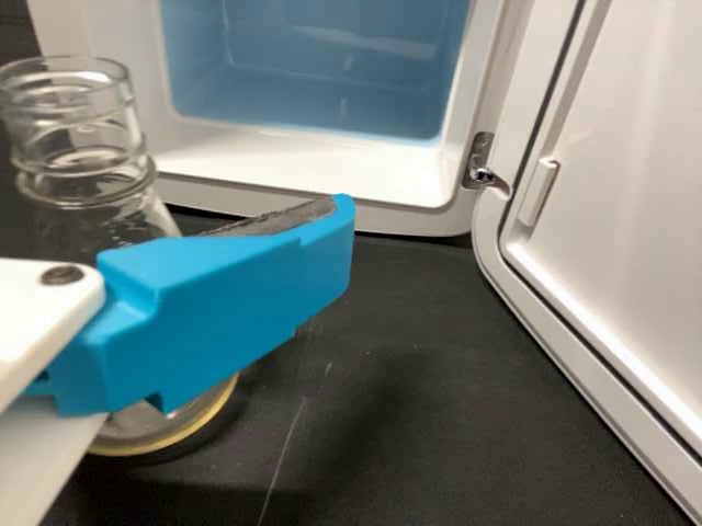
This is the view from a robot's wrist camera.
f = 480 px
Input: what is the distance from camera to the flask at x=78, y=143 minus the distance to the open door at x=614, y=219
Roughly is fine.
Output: -7 centimetres
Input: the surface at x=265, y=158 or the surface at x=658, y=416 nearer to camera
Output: the surface at x=658, y=416
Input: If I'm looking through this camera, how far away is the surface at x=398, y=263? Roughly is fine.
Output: 29 centimetres
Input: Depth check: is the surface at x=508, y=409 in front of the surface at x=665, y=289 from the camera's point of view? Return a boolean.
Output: false
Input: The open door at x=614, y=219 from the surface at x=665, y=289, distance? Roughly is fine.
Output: 3 centimetres
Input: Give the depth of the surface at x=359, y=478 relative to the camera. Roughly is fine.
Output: 18 centimetres
